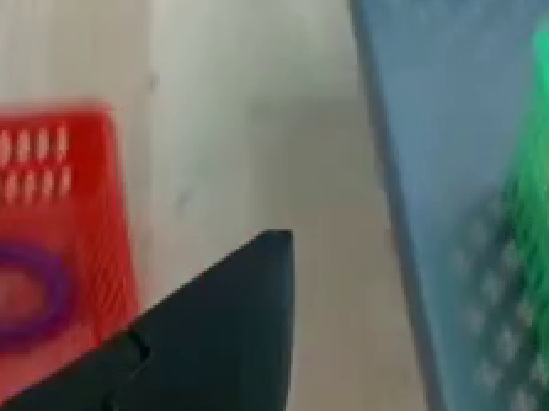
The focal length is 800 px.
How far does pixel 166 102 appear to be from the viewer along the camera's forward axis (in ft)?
1.288

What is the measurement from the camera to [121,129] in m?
0.382

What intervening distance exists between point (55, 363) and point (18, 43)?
0.160 metres

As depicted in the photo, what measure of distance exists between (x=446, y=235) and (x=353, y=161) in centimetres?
17.2

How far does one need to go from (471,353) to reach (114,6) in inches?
11.10

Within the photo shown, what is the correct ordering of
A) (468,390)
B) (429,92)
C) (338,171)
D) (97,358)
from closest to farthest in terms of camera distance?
(97,358) → (468,390) → (429,92) → (338,171)

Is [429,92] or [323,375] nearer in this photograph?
[429,92]

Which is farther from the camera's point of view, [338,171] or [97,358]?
[338,171]

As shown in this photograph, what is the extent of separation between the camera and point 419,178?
23.3cm

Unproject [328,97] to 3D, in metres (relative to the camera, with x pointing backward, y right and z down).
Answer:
(-0.410, 0.029, -0.056)

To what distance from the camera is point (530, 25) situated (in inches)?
10.63

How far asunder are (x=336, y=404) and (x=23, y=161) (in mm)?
161

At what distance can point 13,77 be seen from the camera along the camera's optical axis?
38.5 centimetres

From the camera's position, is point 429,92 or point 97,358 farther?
point 429,92

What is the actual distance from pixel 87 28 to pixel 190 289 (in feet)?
1.124

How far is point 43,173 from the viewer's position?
0.337 meters

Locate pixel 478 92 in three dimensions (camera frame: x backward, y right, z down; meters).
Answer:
(-0.252, 0.067, -0.037)

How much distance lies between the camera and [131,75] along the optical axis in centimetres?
39.7

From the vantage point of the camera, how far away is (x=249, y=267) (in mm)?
93

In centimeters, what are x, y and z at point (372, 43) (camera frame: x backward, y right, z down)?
(-25.5, 3.2, -5.3)

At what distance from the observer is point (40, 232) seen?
349 mm

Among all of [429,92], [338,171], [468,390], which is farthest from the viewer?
[338,171]

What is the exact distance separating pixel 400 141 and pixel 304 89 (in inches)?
7.02
